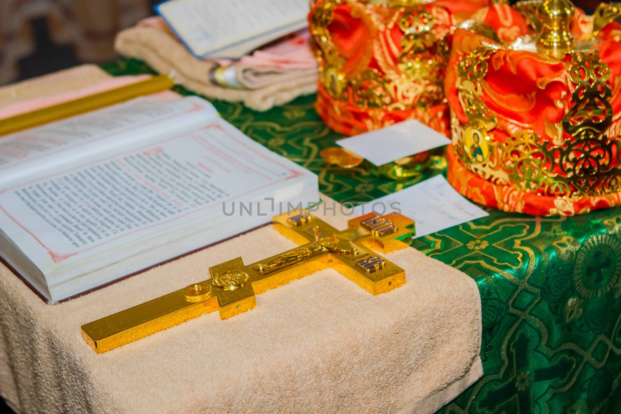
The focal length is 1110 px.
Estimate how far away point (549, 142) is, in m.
1.002
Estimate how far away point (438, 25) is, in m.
1.143
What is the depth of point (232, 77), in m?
1.351
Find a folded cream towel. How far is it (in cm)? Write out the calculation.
Pixel: (202, 71)
Endpoints: (115, 41), (316, 90)
Size in pixels = √((316 - 115)² + (90 - 41)²) = 207 px
Physical size ≈ 25.9 cm
Distance = focal length · physical size / size in pixels = 1110 · 25.9 / 207 = 138.9 cm
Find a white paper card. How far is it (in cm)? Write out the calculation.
Pixel: (428, 206)
Endpoints: (356, 206), (489, 215)
Size in pixels = √((489 - 356)² + (215 - 206)²) = 133 px
Physical size ≈ 13.0 cm
Distance = focal length · physical size / size in pixels = 1110 · 13.0 / 133 = 108.5 cm
